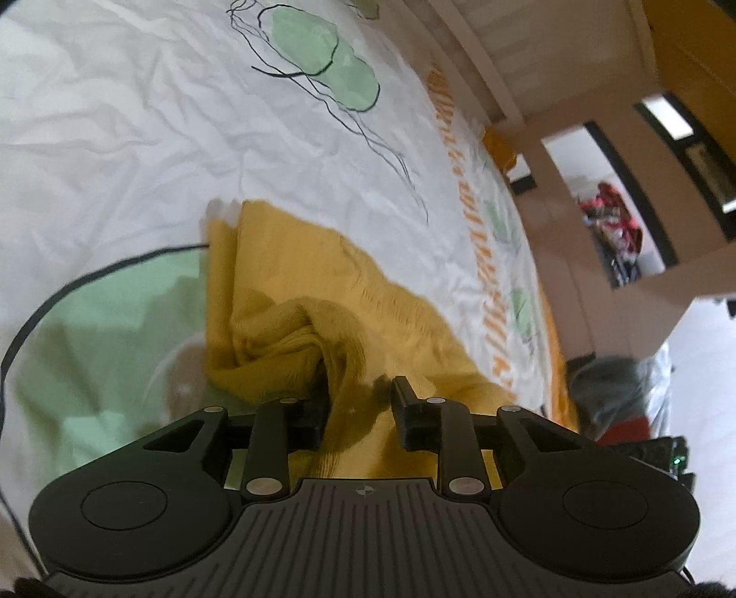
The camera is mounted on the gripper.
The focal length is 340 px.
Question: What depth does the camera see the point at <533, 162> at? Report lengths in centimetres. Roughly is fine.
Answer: Depth: 120 cm.

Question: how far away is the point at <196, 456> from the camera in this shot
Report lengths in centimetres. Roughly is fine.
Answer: The depth is 7 cm.

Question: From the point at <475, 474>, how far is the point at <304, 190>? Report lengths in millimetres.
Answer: It comes to 261 mm.

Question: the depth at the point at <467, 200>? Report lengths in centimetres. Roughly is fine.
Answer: That's 67 cm.

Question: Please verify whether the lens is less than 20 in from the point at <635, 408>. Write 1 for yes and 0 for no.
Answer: 0

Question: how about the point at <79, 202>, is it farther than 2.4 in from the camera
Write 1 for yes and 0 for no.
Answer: 1

